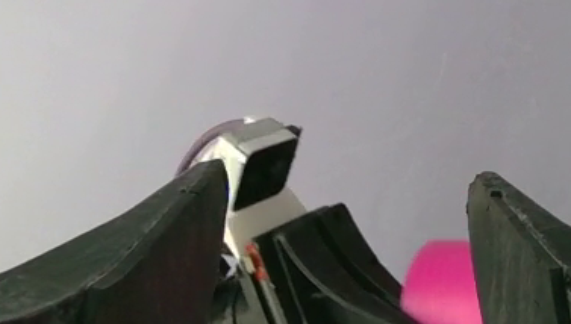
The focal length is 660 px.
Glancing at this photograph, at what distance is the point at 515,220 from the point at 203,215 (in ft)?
0.195

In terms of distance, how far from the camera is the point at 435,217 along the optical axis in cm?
83.8

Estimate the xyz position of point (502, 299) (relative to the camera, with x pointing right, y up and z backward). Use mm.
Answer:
(37, -24, -111)

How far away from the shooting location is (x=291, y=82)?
82.7cm

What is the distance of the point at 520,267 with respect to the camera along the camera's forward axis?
0.098 m

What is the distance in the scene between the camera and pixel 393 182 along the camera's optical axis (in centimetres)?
83.4

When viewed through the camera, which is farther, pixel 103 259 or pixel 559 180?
pixel 559 180

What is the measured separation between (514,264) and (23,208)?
0.781 metres

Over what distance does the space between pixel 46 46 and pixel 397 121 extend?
0.438 metres

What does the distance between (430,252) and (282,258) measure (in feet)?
0.255

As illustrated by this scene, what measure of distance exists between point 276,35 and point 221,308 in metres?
0.492

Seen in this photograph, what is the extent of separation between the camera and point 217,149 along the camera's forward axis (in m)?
0.360

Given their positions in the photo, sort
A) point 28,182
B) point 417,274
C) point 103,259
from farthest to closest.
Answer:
point 28,182 > point 417,274 > point 103,259

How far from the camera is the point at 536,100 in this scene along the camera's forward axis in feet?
2.776

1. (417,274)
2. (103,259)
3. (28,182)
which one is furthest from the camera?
(28,182)

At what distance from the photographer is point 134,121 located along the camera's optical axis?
812 mm

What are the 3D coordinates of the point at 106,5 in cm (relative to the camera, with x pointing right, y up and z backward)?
(-21.5, 19.1, -80.9)

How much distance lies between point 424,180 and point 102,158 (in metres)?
0.399

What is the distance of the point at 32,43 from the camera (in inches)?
31.65

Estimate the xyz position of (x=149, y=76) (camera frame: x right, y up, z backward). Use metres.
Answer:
(-0.163, 0.105, -0.813)

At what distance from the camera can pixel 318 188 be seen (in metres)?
0.828

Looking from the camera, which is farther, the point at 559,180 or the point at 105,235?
the point at 559,180

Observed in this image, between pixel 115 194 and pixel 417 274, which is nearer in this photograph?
pixel 417 274
